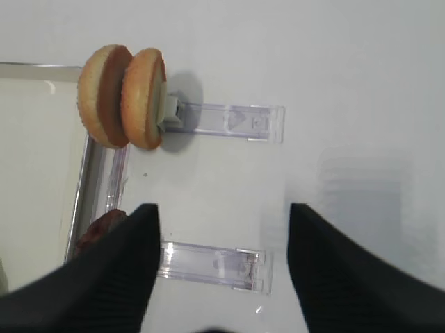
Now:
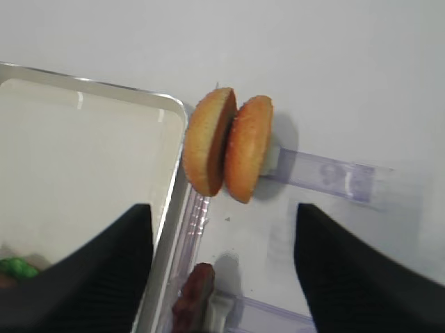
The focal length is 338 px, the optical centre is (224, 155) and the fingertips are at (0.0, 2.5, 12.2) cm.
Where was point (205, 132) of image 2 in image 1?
[90, 81]
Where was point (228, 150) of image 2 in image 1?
[121, 99]
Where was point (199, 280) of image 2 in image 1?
[105, 220]
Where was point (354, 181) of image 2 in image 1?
[252, 122]
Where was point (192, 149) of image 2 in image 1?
[83, 99]
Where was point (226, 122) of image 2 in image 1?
[118, 75]
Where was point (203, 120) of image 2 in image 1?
[88, 71]
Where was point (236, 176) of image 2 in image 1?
[127, 120]
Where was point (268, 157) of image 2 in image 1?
[162, 104]
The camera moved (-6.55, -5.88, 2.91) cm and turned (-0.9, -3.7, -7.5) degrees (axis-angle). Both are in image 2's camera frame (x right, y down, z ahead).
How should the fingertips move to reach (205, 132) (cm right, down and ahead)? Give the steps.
Same point in image 1: (90, 81)
Lens distortion: small
Corrected for the turn = (90, 81) rotated by (0.9, 3.7, 7.5) degrees = (125, 62)
Shift in x = 125 − 205 = -80 px
Pixels from centre = 125 − 224 = -99 px
Depth = (focal length × move right − pixels from centre × move ahead) ÷ shift = (338 × (-6.55) − (-99) × 2.91) ÷ (-80) = (-2213.9 − (-288.09)) ÷ (-80) = -1925.81 ÷ (-80) = 24.1 cm
Right of the camera = (x − centre x) × depth ÷ focal length = (205 − 224) × 24.1 ÷ 338 = -1.4 cm
Down from the camera = (y − centre y) × depth ÷ focal length = (132 − 155) × 24.1 ÷ 338 = -1.6 cm
Offset = (right, down, depth) − fingertips = (-1.4, -1.6, 24.1) − (0.0, 2.5, 12.2) = (-1.4, -4.1, 11.9) cm
Between the fingers? no
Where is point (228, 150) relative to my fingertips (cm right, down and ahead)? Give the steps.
Same point in image 1: (121, 99)
Lens distortion: small
Corrected for the turn = (121, 99) rotated by (0.9, 3.7, 7.5) degrees = (152, 83)
Shift in x = 152 − 228 = -76 px
Pixels from centre = 152 − 224 = -72 px
Depth = (focal length × move right − pixels from centre × move ahead) ÷ shift = (338 × (-6.55) − (-72) × 2.91) ÷ (-76) = (-2213.9 − (-209.52)) ÷ (-76) = -2004.38 ÷ (-76) = 26.4 cm
Right of the camera = (x − centre x) × depth ÷ focal length = (228 − 224) × 26.4 ÷ 338 = 0.3 cm
Down from the camera = (y − centre y) × depth ÷ focal length = (150 − 155) × 26.4 ÷ 338 = -0.4 cm
Offset = (right, down, depth) − fingertips = (0.3, -0.4, 26.4) − (0.0, 2.5, 12.2) = (0.3, -2.9, 14.2) cm
Between the fingers? no
